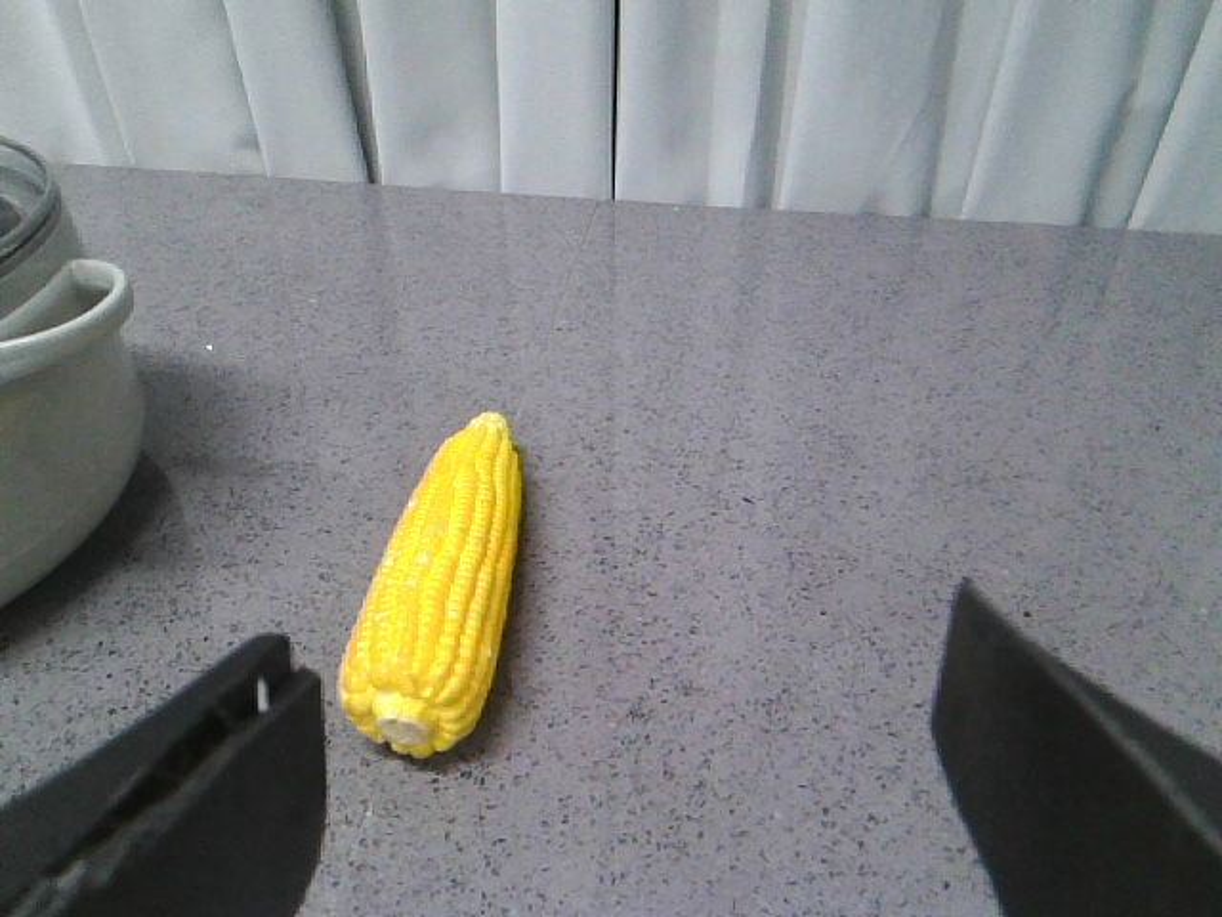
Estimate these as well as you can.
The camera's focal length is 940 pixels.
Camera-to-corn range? ~0.304 m
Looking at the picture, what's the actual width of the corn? ~0.047 m
